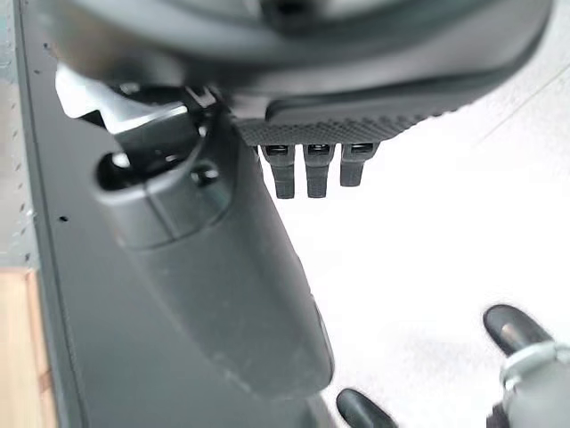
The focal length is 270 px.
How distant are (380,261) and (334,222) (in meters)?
0.124

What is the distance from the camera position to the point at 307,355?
76 mm

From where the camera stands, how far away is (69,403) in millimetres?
278

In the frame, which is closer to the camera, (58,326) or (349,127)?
(349,127)

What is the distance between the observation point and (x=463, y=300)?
45.9cm

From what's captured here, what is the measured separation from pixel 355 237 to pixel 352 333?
19.1 cm

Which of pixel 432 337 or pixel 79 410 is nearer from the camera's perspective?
pixel 79 410

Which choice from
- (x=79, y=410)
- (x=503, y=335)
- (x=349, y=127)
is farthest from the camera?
(x=503, y=335)

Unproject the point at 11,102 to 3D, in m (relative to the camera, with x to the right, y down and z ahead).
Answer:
(-0.540, -0.235, 0.519)

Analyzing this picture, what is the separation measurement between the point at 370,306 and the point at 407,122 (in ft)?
1.671

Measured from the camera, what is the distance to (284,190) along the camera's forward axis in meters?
0.151

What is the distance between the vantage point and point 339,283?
553 mm

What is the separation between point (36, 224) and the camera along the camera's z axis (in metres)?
0.380

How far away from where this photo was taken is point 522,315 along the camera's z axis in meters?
0.422

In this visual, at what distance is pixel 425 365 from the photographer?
466 mm

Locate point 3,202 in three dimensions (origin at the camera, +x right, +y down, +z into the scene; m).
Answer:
(-0.443, -0.030, 0.416)

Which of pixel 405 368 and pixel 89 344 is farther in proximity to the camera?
pixel 405 368

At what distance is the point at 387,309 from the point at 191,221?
0.530 metres

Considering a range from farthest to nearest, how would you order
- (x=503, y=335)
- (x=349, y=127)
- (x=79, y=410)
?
(x=503, y=335)
(x=79, y=410)
(x=349, y=127)

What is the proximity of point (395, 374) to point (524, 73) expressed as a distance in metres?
0.576

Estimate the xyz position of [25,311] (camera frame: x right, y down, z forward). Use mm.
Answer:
(-302, 105, 308)

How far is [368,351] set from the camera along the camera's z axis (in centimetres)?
50.9
